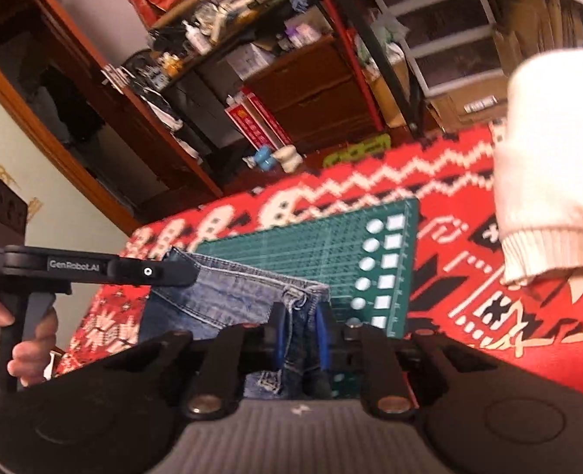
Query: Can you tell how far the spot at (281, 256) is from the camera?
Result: That's 31.0 centimeters.
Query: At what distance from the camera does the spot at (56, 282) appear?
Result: Somewhere near 17.5 centimeters.
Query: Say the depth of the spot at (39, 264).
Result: The camera is 15.9 centimeters from the spot at (39, 264).
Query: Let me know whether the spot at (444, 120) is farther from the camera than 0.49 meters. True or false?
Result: True.
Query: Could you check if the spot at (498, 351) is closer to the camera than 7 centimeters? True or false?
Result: False.
